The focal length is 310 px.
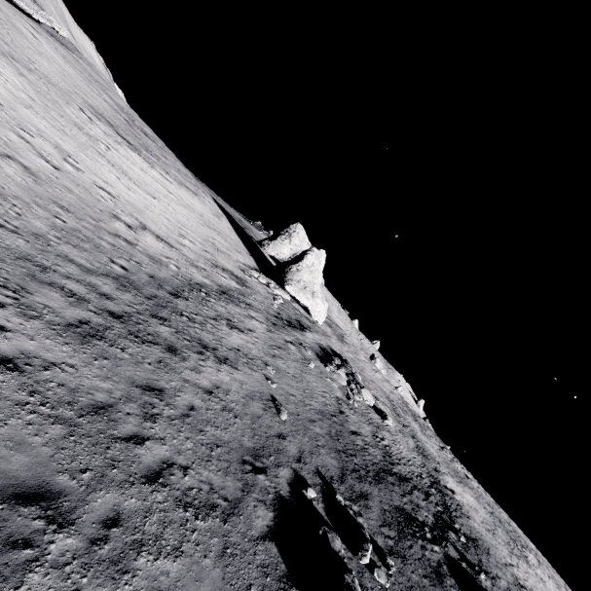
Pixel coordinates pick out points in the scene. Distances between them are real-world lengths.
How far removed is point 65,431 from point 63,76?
29.6m

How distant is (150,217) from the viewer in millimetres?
19925

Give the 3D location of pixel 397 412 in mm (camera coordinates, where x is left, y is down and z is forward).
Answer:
(-9121, 10418, 28007)

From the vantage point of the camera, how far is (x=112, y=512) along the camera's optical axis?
5.96 meters

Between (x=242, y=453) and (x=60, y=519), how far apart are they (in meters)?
5.32

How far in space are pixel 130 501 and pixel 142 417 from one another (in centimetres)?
229

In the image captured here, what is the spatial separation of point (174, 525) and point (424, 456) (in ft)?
67.2

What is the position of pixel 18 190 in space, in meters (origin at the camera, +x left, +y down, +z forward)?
(10.68, -4.05, 11.93)

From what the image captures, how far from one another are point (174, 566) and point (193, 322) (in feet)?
31.3

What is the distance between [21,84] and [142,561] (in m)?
24.7

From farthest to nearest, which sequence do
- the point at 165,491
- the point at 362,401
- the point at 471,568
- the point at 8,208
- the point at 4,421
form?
1. the point at 362,401
2. the point at 471,568
3. the point at 8,208
4. the point at 165,491
5. the point at 4,421

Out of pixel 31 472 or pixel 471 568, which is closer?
pixel 31 472

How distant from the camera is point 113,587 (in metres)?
5.08

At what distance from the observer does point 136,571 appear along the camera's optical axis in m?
5.49

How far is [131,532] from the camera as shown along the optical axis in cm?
592

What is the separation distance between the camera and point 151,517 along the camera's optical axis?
6.40 metres

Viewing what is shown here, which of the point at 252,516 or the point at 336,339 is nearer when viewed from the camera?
the point at 252,516

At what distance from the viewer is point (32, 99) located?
1782 centimetres

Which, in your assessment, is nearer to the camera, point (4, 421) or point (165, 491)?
point (4, 421)

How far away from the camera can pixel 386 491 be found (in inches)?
558

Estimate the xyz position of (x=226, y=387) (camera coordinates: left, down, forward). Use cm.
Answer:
(272, 359, 1230)

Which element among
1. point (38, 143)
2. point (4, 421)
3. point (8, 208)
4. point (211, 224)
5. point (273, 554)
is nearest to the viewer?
point (4, 421)

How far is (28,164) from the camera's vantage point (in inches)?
538
